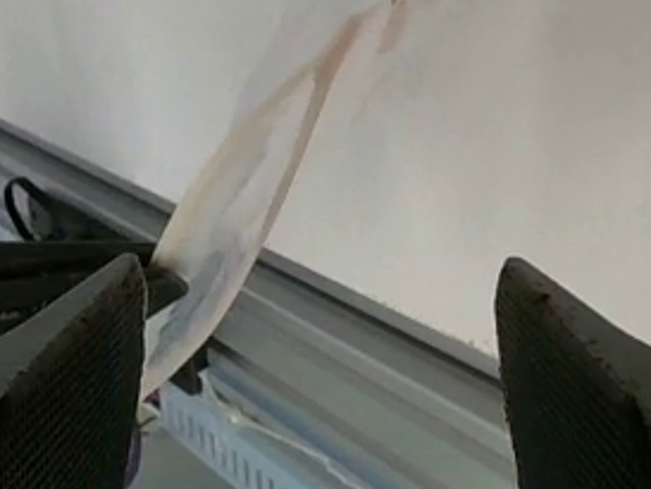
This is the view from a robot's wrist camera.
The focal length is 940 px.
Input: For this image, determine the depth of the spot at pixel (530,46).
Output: It's about 27.6 cm away.
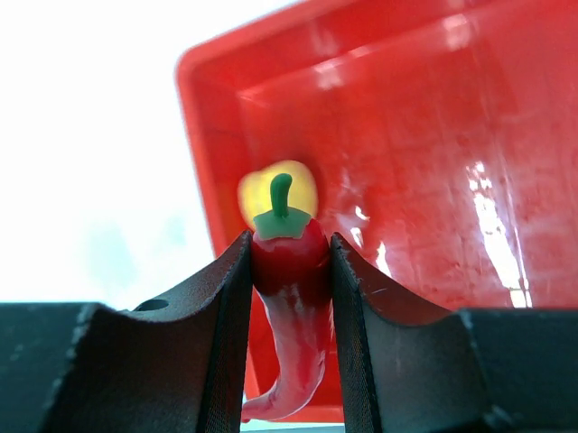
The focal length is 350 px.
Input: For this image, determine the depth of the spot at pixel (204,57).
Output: It's about 27.0 cm away.
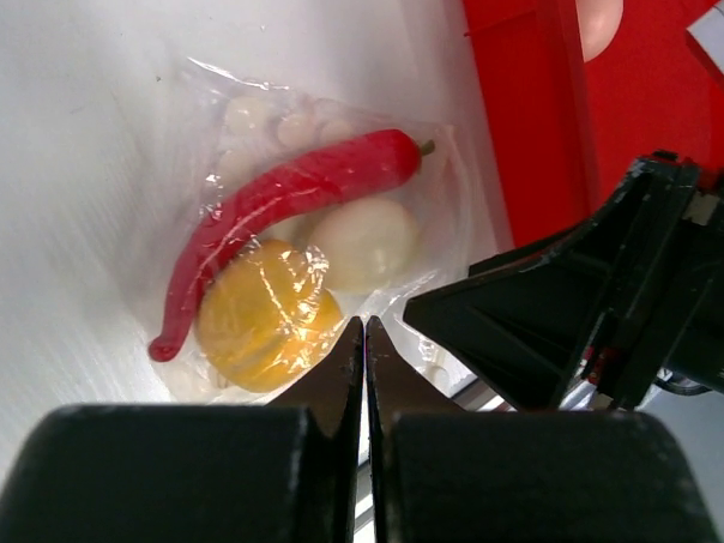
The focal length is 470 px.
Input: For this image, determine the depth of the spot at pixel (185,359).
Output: It's about 22.6 cm away.
